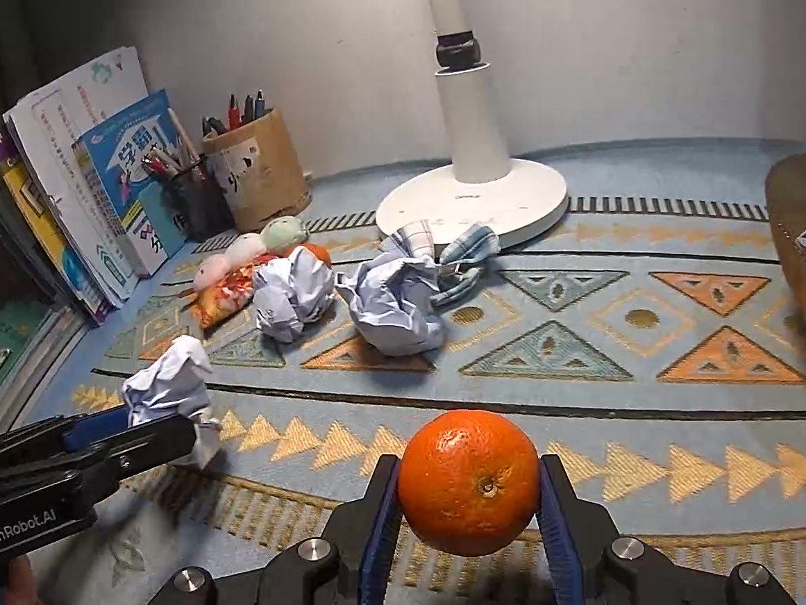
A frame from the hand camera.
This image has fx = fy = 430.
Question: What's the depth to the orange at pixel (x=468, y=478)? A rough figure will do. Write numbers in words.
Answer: One hundred one millimetres.

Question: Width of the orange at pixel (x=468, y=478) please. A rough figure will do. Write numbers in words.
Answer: Thirty-six millimetres.

